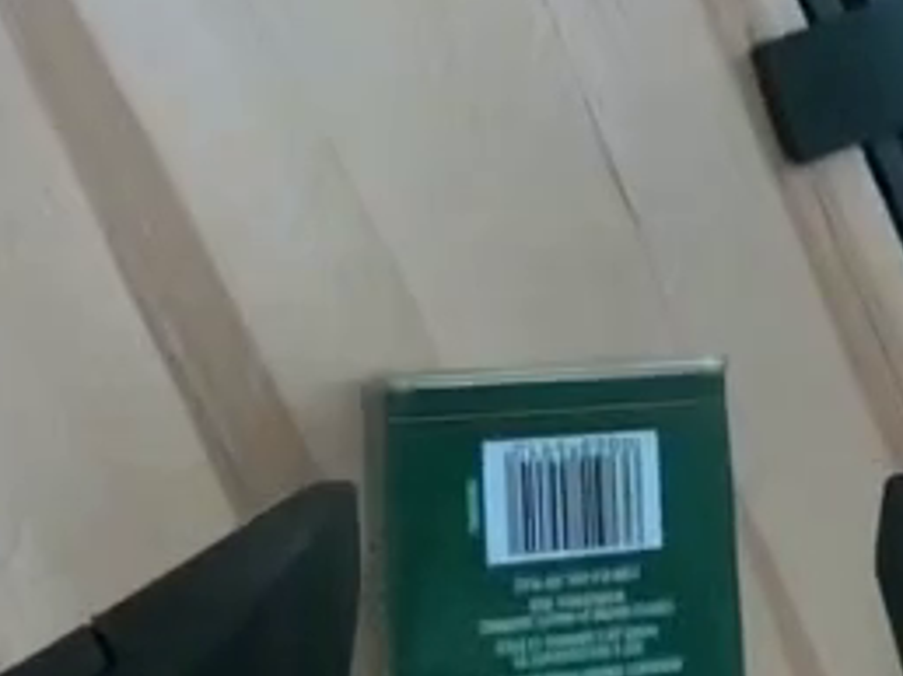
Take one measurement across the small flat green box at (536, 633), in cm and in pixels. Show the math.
Actual span ≈ 5.8 cm
Opposite edges: (382, 644), (741, 620)
Span in the image = √((741 − 382)² + (644 − 620)²) = 360 px
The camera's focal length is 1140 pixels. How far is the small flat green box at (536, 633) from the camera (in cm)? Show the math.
Depth = focal length × actual span ÷ span in the image = 1140 × 5.8 ÷ 360 = 18.4 cm
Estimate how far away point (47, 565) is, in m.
0.18
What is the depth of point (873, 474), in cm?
22.9
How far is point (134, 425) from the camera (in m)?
0.19
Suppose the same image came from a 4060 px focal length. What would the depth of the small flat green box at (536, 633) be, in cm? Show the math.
Depth = focal length × actual span ÷ span in the image = 4060 × 5.8 ÷ 360 = 65.4 cm
